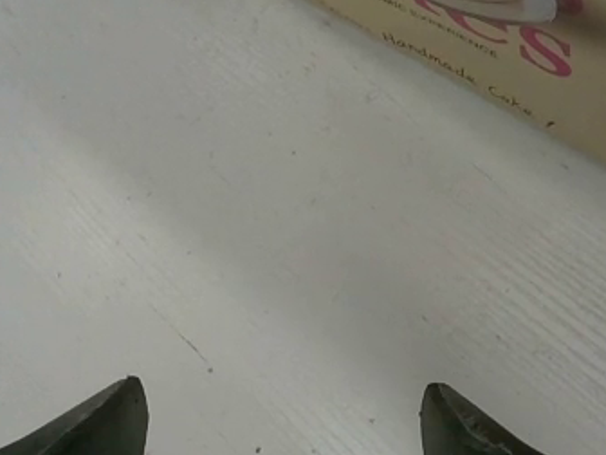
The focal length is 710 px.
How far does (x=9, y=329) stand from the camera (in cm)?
33.5

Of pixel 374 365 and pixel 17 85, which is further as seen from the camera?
pixel 17 85

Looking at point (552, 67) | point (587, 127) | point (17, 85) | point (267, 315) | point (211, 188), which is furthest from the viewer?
point (17, 85)

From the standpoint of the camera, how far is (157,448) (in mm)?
299

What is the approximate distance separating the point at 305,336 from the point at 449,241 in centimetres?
7.0

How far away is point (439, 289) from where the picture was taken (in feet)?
0.901

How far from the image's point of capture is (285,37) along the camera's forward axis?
31.9 centimetres

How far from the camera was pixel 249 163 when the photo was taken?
312mm

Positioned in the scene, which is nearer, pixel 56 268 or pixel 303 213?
pixel 303 213

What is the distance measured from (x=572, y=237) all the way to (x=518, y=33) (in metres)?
0.083

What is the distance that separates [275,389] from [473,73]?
145mm

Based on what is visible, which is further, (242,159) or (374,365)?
(242,159)

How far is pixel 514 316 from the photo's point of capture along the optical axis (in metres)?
0.264

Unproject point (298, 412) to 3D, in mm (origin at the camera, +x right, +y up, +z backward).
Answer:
(-2, -75, -282)

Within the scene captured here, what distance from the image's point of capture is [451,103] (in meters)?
0.289

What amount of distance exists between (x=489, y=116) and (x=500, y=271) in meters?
0.062

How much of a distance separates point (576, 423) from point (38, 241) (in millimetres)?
252

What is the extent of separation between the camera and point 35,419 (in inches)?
12.64

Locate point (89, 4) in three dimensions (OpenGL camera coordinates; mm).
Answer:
(-103, 106, -357)

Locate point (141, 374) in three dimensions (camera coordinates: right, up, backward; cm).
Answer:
(-7.2, -6.5, -30.8)

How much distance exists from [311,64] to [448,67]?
0.061m

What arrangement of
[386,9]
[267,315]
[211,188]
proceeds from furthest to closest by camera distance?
[211,188], [267,315], [386,9]

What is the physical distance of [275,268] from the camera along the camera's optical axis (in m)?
0.299
